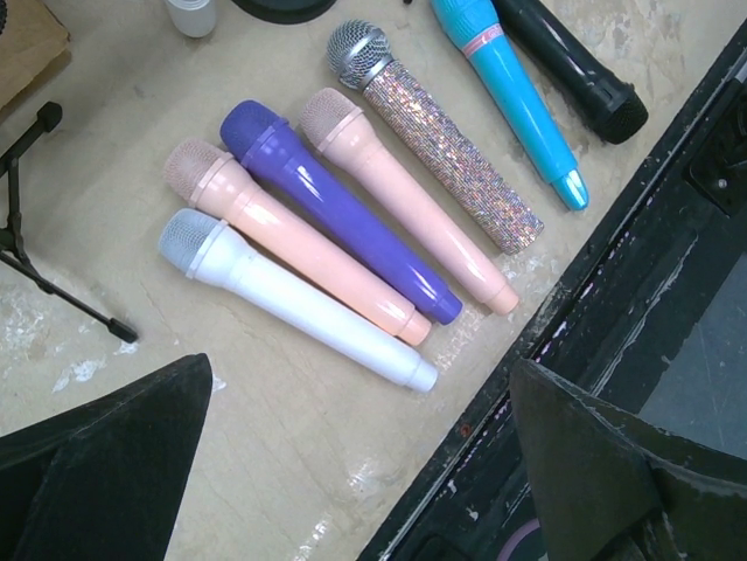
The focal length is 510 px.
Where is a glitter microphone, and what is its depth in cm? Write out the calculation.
Location: (365, 67)
Edges: (337, 28), (522, 248)
Apparent size = sqrt((522 - 337)^2 + (248 - 28)^2) = 287 px
Actual size ≈ 22.8 cm
Depth = focal length * actual size / apparent size = 510 * 22.8 / 287 = 40.5 cm
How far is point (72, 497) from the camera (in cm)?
8.1
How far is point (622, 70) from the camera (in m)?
0.493
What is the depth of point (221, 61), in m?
0.406
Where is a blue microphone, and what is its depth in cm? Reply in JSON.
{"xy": [493, 67], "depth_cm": 42.7}
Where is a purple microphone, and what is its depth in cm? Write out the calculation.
Location: (259, 137)
Edges: (232, 110), (444, 323)
Apparent size = sqrt((444 - 232)^2 + (323 - 110)^2) = 301 px
Actual size ≈ 23.0 cm
Depth = focal length * actual size / apparent size = 510 * 23.0 / 301 = 39.0 cm
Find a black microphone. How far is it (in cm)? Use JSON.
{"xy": [609, 105], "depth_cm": 43.7}
